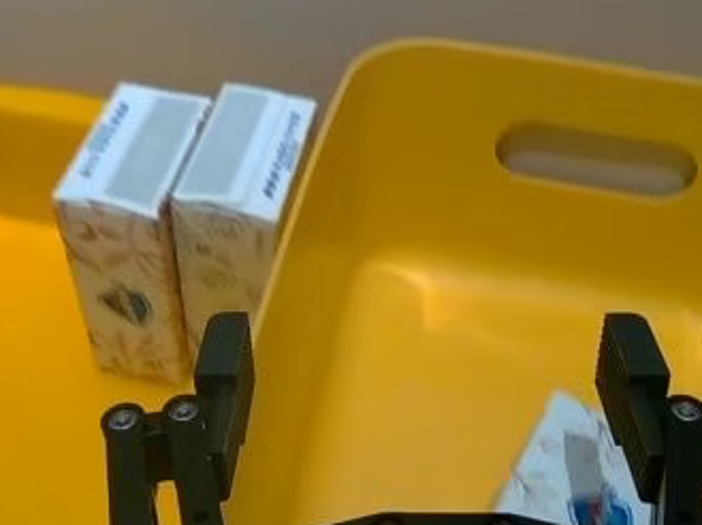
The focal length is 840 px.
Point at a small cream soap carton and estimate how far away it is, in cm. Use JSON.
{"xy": [120, 178], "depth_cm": 27.0}
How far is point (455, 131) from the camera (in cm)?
33.8
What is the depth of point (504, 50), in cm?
31.5
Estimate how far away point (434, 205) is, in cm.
36.4
